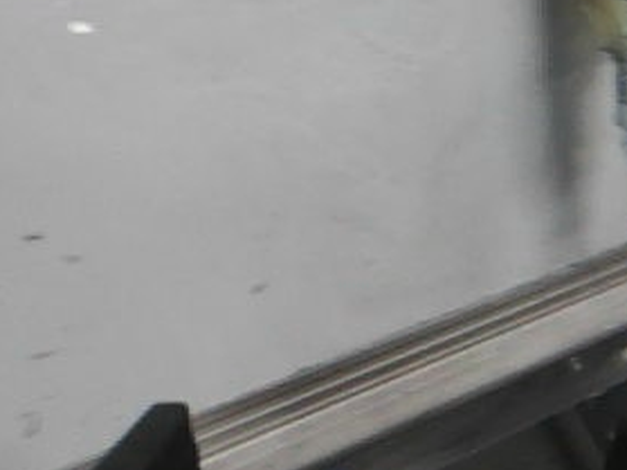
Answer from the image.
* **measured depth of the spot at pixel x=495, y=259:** 24 centimeters
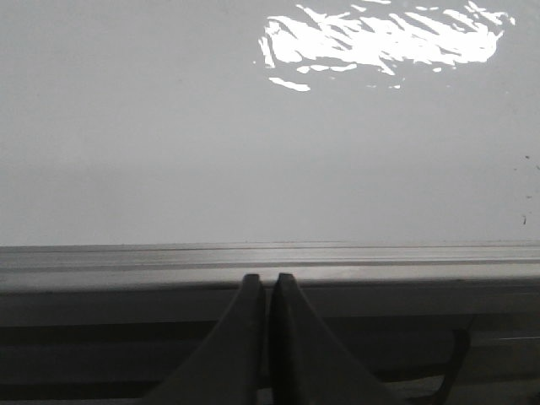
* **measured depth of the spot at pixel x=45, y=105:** 20 centimeters
